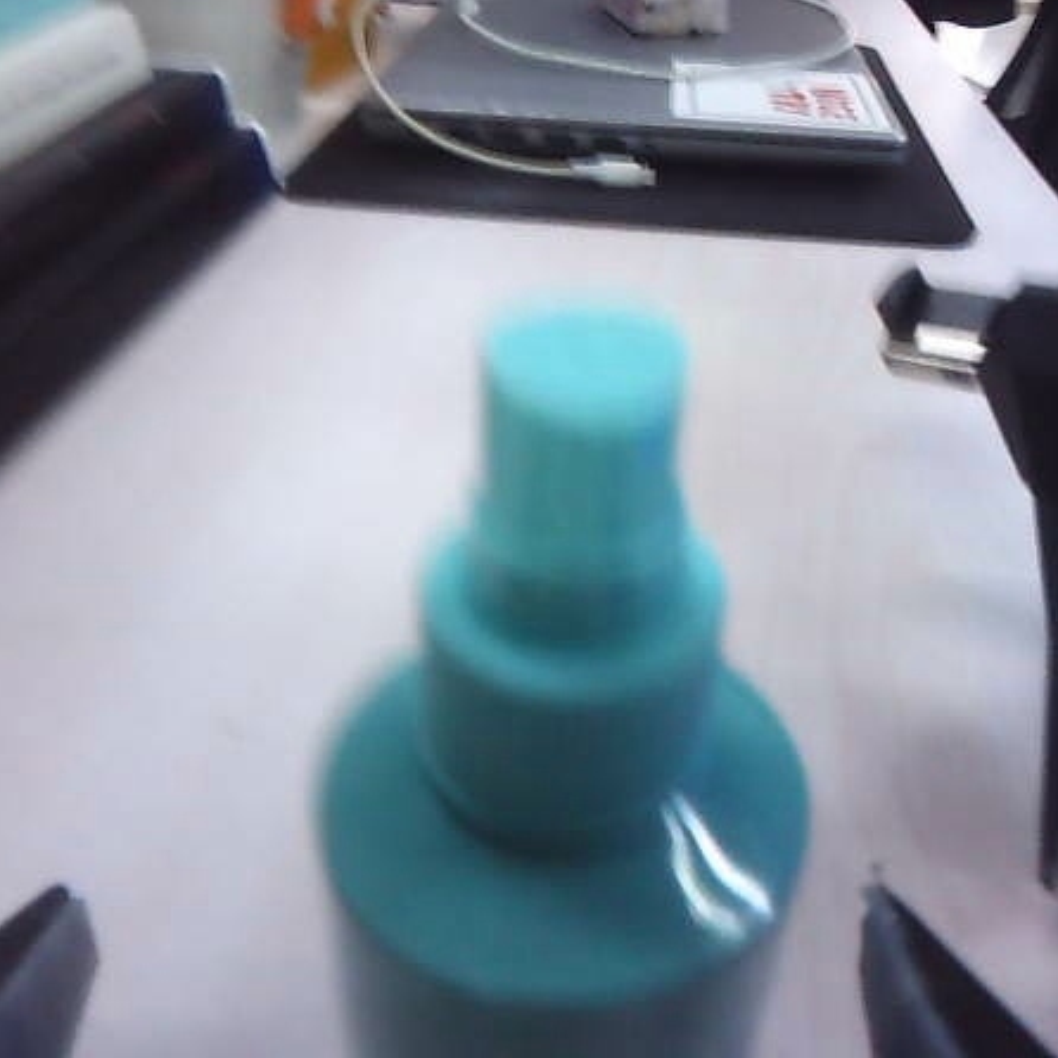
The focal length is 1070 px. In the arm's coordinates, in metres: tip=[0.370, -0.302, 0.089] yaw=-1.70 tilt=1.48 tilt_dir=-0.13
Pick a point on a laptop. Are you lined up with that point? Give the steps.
Laptop: at (485, 96)
Going straight down, the gripper lands at: (465, 923)
Error right in the image ≈ -0.032 m
Error up in the image ≈ 0.415 m
Image right, in the arm's axes = (cos(yaw), sin(yaw)) = (cos(-1.70), sin(-1.70)) = (-0.129, -0.992)
Image up, in the arm's axes = (-sin(yaw), cos(yaw)) = (0.992, -0.129)
Move = error right · image right + error up · image up = -0.032 · (-0.129, -0.992) + 0.415 · (0.992, -0.129) = (0.416, -0.022) m
Goal = tip + move = (0.370, -0.302) + (0.416, -0.022) = (0.786, -0.324) m
Length of the move = √(0.416² + (-0.022)²) = 0.417 m
Lined up (within 0.02 m)? 0.417 ≥ 0.02, so no
